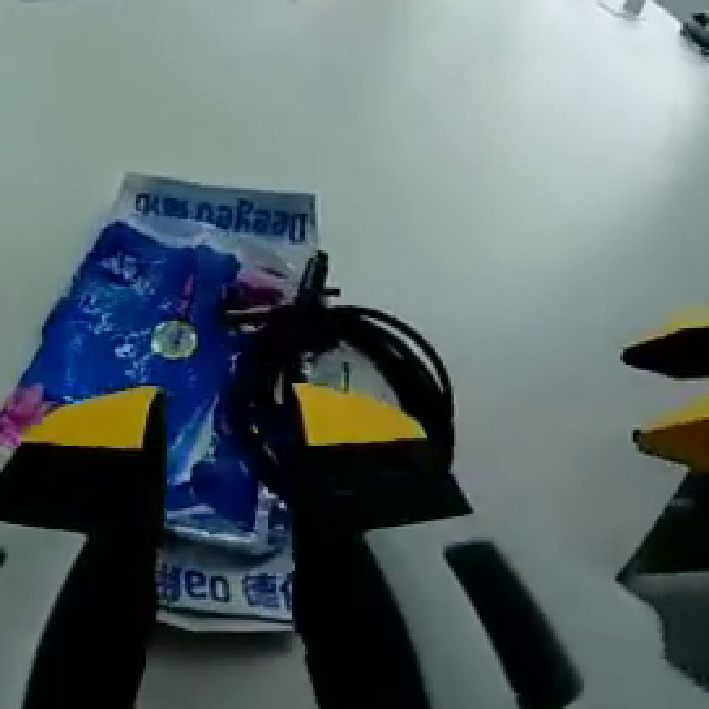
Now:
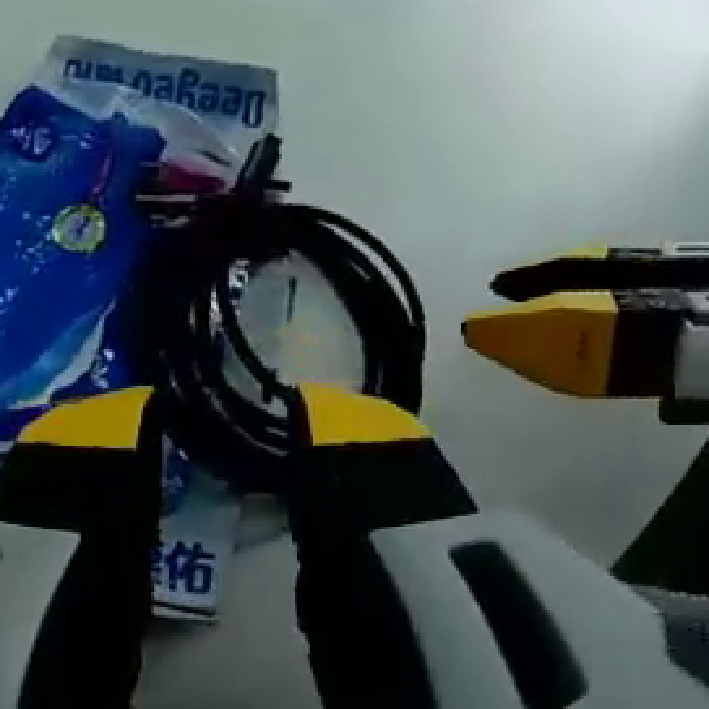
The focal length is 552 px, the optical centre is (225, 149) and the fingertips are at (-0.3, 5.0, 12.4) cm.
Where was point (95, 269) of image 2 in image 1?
[194, 372]
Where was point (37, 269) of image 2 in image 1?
[146, 377]
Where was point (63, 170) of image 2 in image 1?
[151, 292]
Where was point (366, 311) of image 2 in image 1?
[403, 384]
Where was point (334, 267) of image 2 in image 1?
[376, 351]
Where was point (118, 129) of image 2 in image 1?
[202, 257]
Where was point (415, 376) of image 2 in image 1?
[448, 431]
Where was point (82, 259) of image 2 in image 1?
[181, 364]
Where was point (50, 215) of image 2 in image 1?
[148, 330]
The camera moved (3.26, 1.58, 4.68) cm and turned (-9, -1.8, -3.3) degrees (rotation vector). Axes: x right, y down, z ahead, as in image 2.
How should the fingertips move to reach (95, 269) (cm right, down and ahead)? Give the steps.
Match in image 1: (194, 372)
Lens distortion: small
With the camera's turn undone = (194, 372) rotated by (9, 1.8, 3.3) degrees = (203, 275)
Parallax in x = 203 - 95 = 108 px
Pixels from centre = 203 - 225 = -22 px
Depth = (focal length × move right - pixels from centre × move ahead) / parallax = (552 × 3.26 - (-22) × 4.68) / 108 = (1799.52 - (-102.96)) / 108 = 1902.48 / 108 = 17.6 cm
Right of the camera ≈ -4.3 cm
Down from the camera ≈ 4.0 cm
From the fingertips = (right, down, depth) - fingertips = (-4.3, 4.0, 17.6) - (-0.3, 5.0, 12.4) = (-4.0, -1.0, 5.2) cm
Would the fingertips close on that exact spot? no
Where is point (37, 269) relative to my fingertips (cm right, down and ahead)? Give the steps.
Match in image 1: (146, 377)
Lens distortion: significant, but it mostly cancels in the depth
With the camera's turn undone = (146, 377) rotated by (9, 1.8, 3.3) degrees = (157, 276)
Parallax in x = 157 - 37 = 120 px
Pixels from centre = 157 - 225 = -68 px
Depth = (focal length × move right - pixels from centre × move ahead) / parallax = (552 × 3.26 - (-68) × 4.68) / 120 = (1799.52 - (-318.24)) / 120 = 2117.76 / 120 = 17.6 cm
Right of the camera ≈ -6.4 cm
Down from the camera ≈ 4.1 cm
From the fingertips = (right, down, depth) - fingertips = (-6.4, 4.1, 17.6) - (-0.3, 5.0, 12.4) = (-6.1, -0.9, 5.2) cm
Would the fingertips close on that exact spot? no
